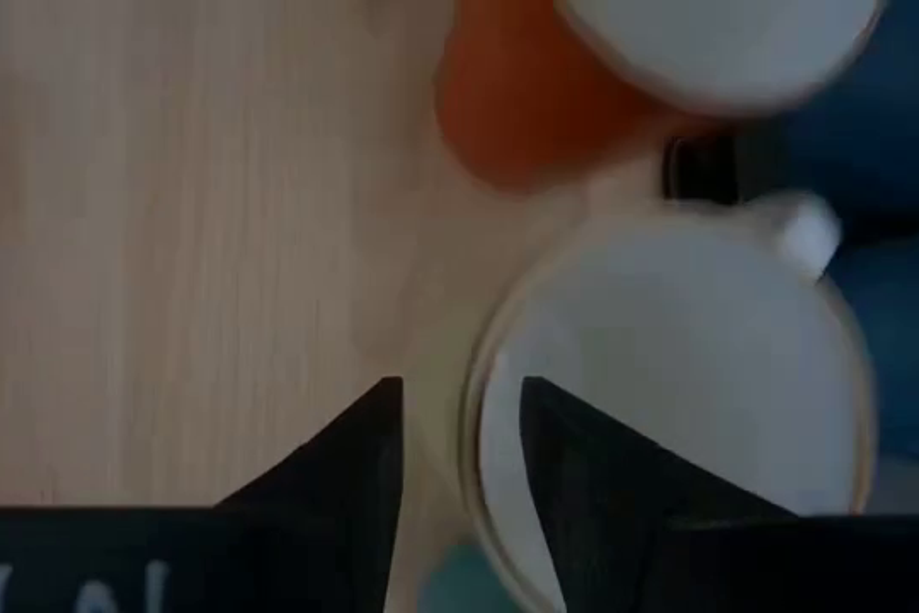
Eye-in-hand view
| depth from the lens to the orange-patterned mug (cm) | 13.3 |
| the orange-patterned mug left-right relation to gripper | right |
